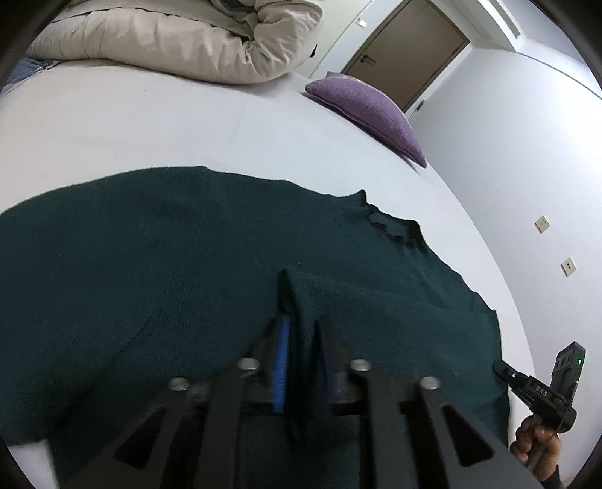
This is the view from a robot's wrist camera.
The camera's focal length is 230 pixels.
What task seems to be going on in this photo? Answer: Folding a garment
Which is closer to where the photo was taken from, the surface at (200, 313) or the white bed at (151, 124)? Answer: the surface at (200, 313)
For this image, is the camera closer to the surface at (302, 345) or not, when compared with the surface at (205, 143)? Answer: yes
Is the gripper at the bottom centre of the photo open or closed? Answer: Slightly open
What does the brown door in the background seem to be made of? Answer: Wood
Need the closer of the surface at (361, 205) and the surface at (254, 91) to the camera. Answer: the surface at (361, 205)
